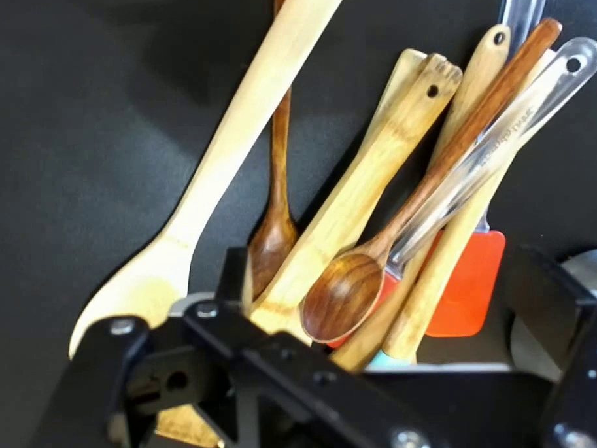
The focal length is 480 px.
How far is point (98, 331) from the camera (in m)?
0.105
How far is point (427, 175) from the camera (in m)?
0.286
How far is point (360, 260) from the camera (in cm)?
30.1
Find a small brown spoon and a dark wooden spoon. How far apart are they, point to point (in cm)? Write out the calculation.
Small brown spoon: at (340, 300), depth ≈ 30.5 cm
Dark wooden spoon: at (276, 236), depth ≈ 29.5 cm
Gap in the image plane ≈ 5.8 cm
Depth gap = 30.5 - 29.5 = 1.0 cm
Distance = √(gap in the image plane² + depth gap²) = √(5.8² + 1.0²) = 5.9 cm
